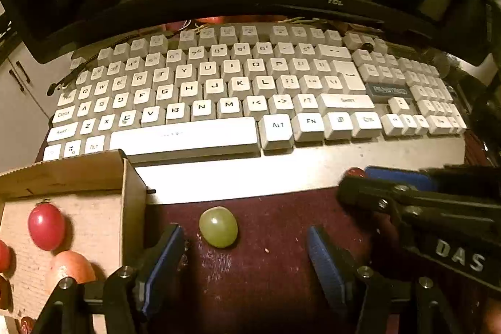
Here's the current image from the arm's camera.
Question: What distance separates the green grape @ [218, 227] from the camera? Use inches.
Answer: 4.7 inches

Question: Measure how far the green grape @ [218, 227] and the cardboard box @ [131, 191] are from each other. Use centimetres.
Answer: 5.2 centimetres

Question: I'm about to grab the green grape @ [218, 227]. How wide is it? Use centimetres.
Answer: 2.1 centimetres

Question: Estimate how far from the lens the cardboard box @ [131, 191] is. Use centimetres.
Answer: 11.1 centimetres

